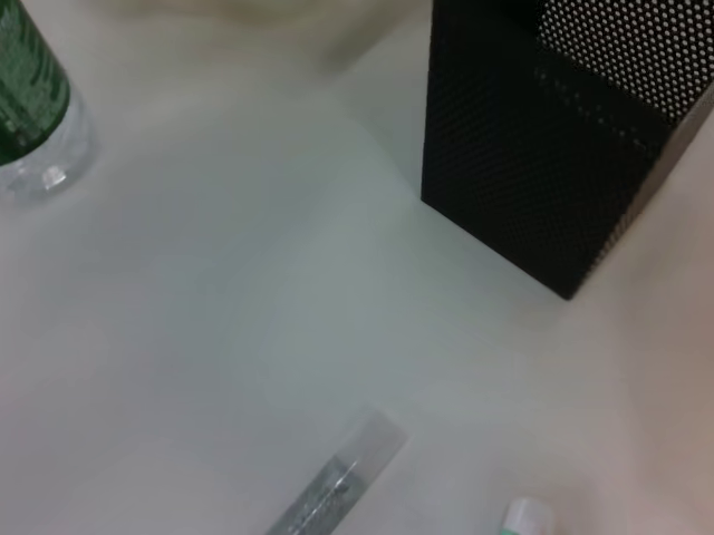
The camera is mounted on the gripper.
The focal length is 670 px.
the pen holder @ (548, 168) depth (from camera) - 20.4 centimeters
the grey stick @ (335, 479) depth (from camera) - 22.8 centimeters
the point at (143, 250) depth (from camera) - 27.1 centimeters
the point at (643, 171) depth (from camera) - 17.9 centimeters
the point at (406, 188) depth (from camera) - 27.8 centimeters
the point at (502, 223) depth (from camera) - 24.4 centimeters
